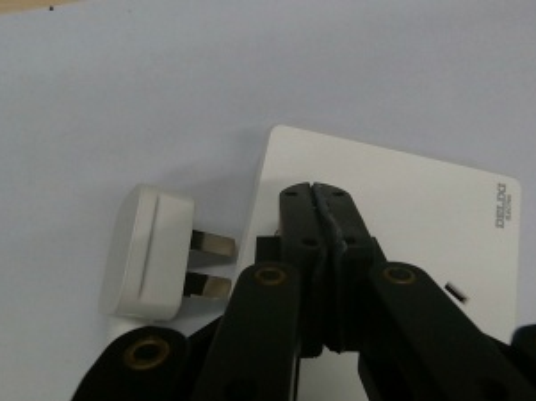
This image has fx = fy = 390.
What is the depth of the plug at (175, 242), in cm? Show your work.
Real size ~ 3.3 cm
Edges: (160, 319), (184, 196)
Size in the image = sqrt((184 - 160)**2 + (319 - 196)**2) = 125 px
Depth = focal length * real size / size in the image = 390 * 3.3 / 125 = 10.3 cm
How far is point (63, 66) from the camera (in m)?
0.145
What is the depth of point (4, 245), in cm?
12.9
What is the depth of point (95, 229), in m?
0.133
